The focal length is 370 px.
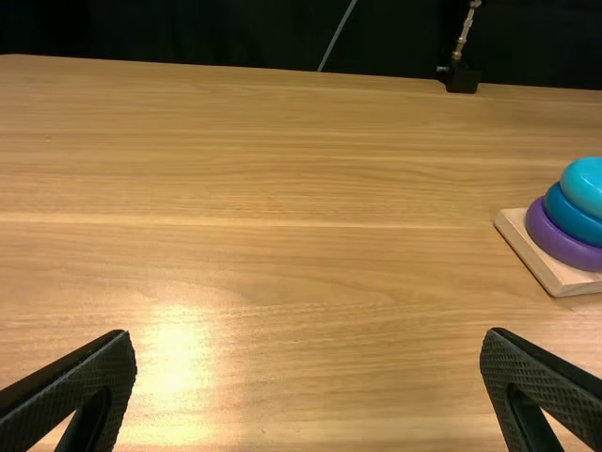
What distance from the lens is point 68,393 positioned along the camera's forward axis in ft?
0.206

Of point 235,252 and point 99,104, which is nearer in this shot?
point 235,252

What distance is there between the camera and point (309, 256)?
288 mm

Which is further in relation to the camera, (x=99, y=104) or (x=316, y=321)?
(x=99, y=104)

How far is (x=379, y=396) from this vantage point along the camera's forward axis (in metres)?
0.211

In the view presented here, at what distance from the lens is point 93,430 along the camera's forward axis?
0.066 m

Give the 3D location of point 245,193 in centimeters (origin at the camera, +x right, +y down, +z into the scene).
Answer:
(-5.4, -2.8, 33.9)

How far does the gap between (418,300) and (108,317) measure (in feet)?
0.689

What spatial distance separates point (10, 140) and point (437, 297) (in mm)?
435

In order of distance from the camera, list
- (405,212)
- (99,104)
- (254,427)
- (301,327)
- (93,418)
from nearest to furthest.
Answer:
(93,418)
(254,427)
(301,327)
(405,212)
(99,104)

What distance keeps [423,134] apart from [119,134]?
35.3cm

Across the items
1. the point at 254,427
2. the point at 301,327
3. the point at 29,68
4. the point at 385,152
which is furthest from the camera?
the point at 29,68

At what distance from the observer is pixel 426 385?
0.714ft

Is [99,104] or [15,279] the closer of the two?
[15,279]

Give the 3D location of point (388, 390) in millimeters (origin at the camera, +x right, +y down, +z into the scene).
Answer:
(49, 97, 214)

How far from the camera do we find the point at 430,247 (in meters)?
0.306

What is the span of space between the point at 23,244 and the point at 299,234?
21.0cm

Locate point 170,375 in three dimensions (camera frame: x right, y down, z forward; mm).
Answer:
(-77, 87, 211)

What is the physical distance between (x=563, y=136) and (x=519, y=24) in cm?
21.5

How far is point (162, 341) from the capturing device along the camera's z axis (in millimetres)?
226

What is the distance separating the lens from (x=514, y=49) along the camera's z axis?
0.590 metres

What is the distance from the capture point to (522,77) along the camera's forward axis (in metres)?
0.619

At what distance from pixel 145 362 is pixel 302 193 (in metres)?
0.194
